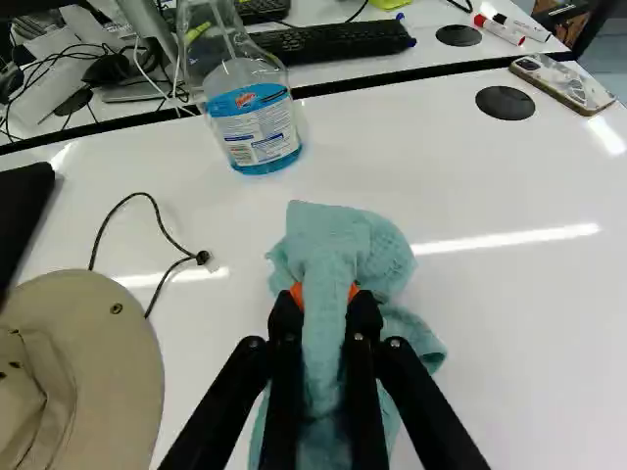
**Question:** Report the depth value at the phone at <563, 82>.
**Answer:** Roughly 14.6 inches from the viewpoint.

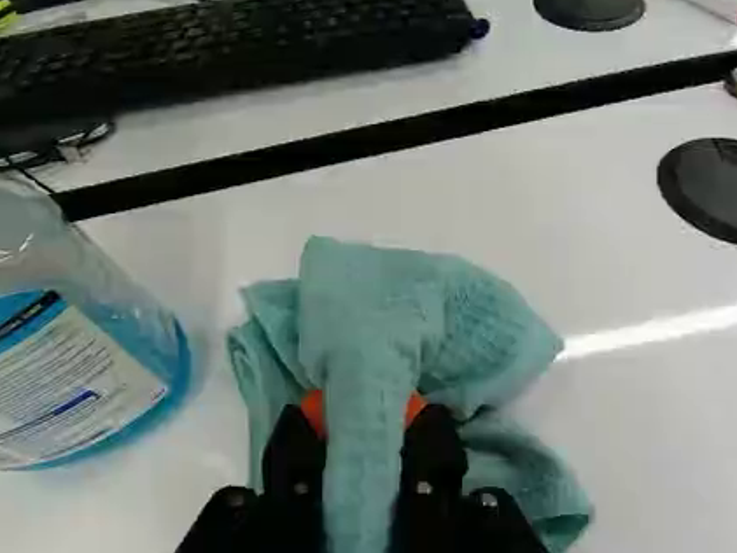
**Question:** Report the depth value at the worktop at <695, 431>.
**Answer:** Roughly 7.4 inches from the viewpoint.

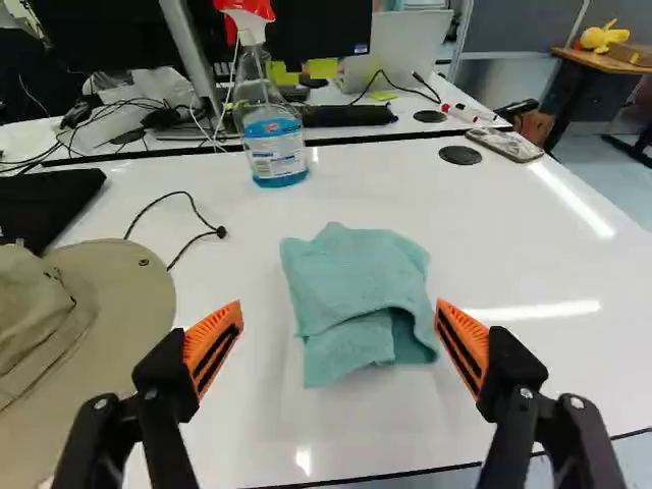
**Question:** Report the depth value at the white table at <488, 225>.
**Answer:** Roughly 14.9 inches from the viewpoint.

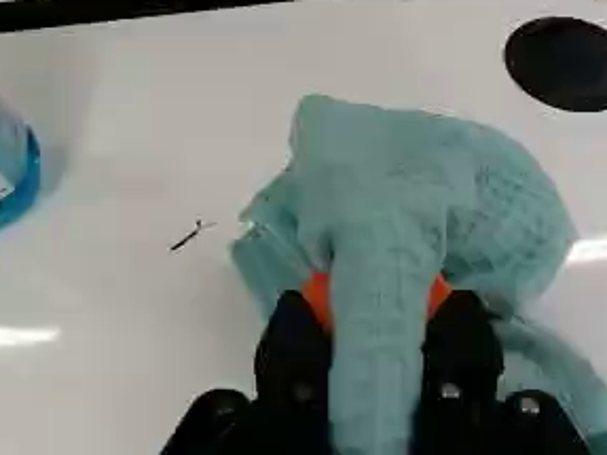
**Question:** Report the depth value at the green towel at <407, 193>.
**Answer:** Roughly 5.5 inches from the viewpoint.

